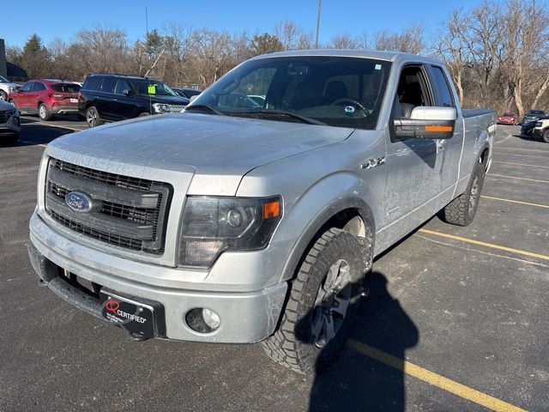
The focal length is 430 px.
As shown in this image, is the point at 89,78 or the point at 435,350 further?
the point at 89,78

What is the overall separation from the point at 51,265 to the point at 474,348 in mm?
2860

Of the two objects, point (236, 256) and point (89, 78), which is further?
point (89, 78)

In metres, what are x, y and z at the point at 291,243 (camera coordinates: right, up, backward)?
(0.09, -0.19, -2.22)

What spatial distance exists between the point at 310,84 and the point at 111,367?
2492 millimetres

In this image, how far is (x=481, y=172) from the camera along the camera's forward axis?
5.90 meters

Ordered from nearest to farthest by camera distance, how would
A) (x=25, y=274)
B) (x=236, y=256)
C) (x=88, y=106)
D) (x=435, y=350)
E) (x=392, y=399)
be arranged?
(x=236, y=256) → (x=392, y=399) → (x=435, y=350) → (x=25, y=274) → (x=88, y=106)

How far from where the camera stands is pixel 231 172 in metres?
2.07

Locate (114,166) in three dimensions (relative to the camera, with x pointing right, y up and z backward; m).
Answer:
(-0.83, 0.21, -2.24)

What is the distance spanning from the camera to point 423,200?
3.95 m

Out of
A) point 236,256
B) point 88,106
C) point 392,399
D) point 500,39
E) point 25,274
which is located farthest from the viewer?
point 500,39

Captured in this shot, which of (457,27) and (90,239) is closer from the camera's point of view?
(90,239)

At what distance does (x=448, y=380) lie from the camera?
2.68 m

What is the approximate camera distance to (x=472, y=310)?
359cm

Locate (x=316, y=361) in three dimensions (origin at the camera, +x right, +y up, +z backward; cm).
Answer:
(25, -93, -259)

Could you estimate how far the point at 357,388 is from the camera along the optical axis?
258 centimetres

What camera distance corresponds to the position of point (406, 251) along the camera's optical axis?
4883 mm

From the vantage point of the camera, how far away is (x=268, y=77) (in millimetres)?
3836

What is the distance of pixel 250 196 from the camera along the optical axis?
6.74 feet

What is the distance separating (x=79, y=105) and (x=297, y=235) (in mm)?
15035

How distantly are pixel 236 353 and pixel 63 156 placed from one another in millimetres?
1644

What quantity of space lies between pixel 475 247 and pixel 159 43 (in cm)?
6237

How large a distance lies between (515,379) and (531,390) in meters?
0.11
